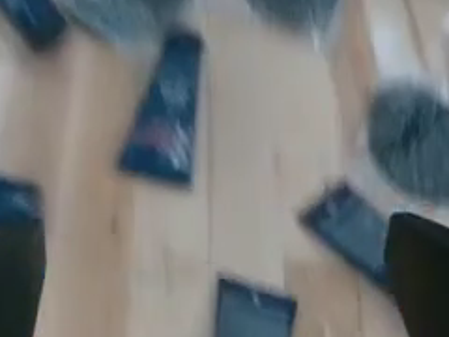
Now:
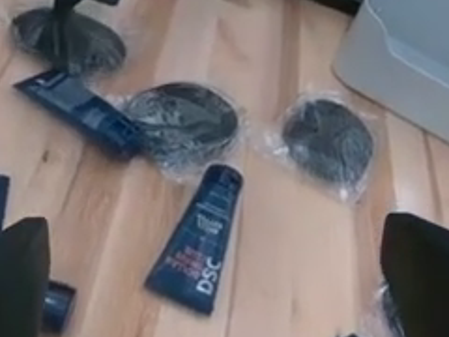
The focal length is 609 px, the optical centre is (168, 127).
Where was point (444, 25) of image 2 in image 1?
out of view
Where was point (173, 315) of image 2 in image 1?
[149, 194]
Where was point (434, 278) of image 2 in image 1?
on the gripper
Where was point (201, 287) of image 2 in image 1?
[175, 160]
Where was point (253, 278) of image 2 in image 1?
[230, 141]
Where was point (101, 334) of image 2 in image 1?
[76, 224]
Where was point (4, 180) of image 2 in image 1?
out of view
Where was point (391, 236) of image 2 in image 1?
on the gripper
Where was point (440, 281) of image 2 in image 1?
on the gripper
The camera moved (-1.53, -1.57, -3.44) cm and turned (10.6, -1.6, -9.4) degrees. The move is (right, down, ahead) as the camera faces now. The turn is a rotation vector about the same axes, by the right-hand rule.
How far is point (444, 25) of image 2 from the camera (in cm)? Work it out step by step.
Match in image 1: out of view, so can't triangulate
Depth ~ 62.4 cm
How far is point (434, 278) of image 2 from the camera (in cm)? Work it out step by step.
Match in image 1: it moves with the camera, so can't triangulate
Depth ~ 8.9 cm
